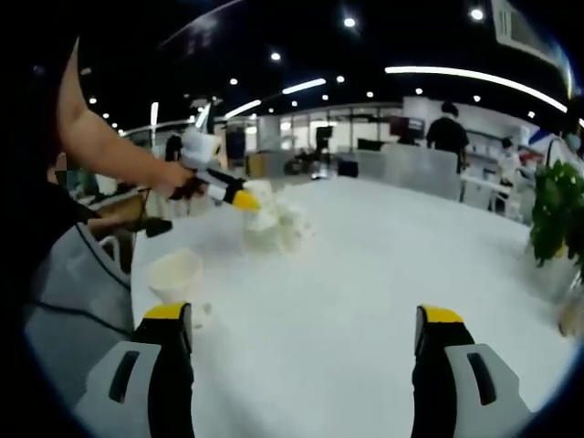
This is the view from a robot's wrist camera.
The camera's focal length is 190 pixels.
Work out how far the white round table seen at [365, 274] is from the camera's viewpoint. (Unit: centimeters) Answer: That's 31.6 cm.
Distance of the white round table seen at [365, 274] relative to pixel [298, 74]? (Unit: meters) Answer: Close to 4.707 m.
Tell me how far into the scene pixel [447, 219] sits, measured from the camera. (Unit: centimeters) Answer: It's roughly 54.2 cm from the lens.
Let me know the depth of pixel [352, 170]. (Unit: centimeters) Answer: It's about 411.6 cm away.
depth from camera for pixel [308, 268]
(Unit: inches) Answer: Pixel [308, 268] sits about 13.3 in away.
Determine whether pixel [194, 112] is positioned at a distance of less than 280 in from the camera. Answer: yes
